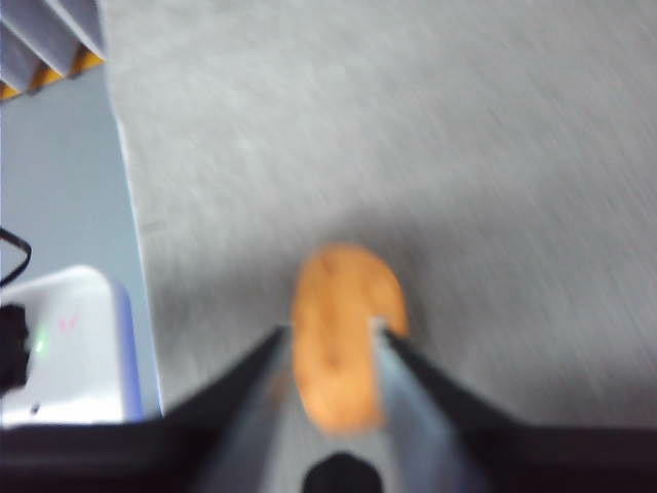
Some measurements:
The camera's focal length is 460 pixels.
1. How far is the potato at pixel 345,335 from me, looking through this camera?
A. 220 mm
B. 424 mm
A.
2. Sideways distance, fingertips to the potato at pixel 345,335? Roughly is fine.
4 mm to the right
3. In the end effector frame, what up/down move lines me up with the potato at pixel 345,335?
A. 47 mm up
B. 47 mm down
B.
